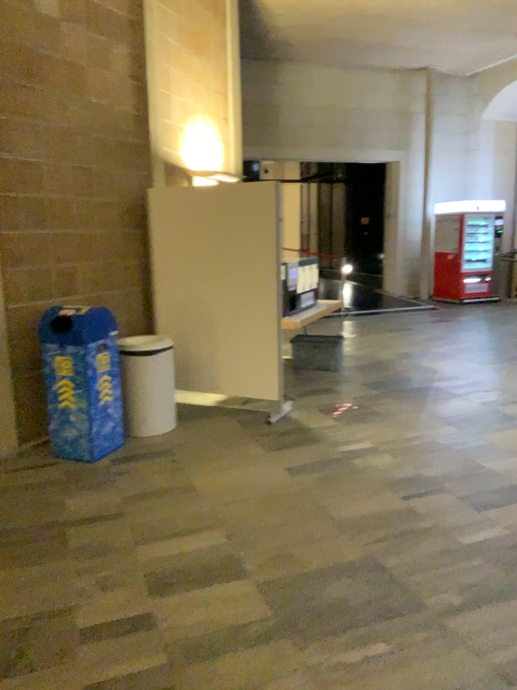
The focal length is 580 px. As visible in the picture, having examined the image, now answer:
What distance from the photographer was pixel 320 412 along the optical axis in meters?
4.94

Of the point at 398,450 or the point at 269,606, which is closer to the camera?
the point at 269,606

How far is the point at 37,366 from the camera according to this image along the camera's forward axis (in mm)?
4047

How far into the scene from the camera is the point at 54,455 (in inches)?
158

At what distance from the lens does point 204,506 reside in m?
3.31

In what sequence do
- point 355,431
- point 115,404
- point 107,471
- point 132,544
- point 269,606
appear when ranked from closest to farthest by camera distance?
point 269,606
point 132,544
point 107,471
point 115,404
point 355,431

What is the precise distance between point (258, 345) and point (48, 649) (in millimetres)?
2985

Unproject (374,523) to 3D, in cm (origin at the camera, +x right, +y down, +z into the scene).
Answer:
(62, 99, 307)

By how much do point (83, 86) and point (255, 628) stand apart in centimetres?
397

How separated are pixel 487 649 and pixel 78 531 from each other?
203 centimetres

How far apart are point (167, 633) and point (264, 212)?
324cm

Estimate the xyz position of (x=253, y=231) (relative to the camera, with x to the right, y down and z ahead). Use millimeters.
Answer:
(-35, -857, 4680)

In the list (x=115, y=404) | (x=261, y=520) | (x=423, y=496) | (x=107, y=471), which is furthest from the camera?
(x=115, y=404)

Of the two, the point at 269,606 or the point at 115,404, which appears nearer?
the point at 269,606

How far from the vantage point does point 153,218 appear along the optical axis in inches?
194

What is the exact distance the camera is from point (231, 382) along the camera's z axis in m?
4.90

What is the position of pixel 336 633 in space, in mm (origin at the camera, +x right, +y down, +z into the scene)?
(307, 1146, 2232)

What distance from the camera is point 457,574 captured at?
2.59 metres

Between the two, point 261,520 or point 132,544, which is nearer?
point 132,544

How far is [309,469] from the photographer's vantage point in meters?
3.79

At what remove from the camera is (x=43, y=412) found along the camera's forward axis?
4.05 m

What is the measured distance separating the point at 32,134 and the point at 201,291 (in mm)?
1736

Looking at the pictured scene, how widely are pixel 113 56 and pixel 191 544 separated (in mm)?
3837
